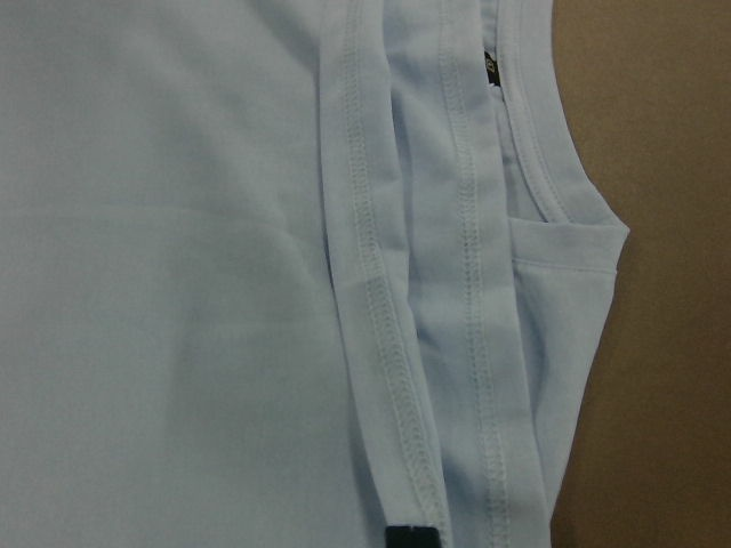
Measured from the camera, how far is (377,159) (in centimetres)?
22.6

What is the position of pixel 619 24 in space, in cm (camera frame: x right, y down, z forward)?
(11.5, -11.3, 24.1)

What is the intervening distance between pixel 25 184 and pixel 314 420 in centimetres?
17.6

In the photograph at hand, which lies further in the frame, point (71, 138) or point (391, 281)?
point (71, 138)

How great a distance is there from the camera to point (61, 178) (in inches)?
9.55

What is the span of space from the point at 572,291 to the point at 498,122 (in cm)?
8.0

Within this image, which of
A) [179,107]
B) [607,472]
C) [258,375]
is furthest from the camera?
[179,107]

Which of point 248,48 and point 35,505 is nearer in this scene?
point 35,505

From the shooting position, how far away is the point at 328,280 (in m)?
0.210

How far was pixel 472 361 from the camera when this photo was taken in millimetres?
192

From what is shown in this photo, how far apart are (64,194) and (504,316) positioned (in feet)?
0.656

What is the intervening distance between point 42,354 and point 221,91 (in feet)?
0.456

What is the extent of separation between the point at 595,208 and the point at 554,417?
8.4cm

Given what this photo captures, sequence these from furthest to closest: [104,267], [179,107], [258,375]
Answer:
1. [179,107]
2. [104,267]
3. [258,375]

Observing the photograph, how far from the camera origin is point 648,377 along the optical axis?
7.33 inches

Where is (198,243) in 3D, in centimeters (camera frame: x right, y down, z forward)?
(-7.1, -1.2, 22.3)

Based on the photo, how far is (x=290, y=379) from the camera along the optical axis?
0.199 meters

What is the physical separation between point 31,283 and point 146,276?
5.2 cm

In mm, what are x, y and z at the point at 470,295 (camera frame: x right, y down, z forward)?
(39, 9, 201)

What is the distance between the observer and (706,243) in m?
0.201

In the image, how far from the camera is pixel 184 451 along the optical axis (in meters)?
0.194

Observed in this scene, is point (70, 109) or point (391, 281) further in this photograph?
point (70, 109)

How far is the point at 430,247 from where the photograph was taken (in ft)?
0.688
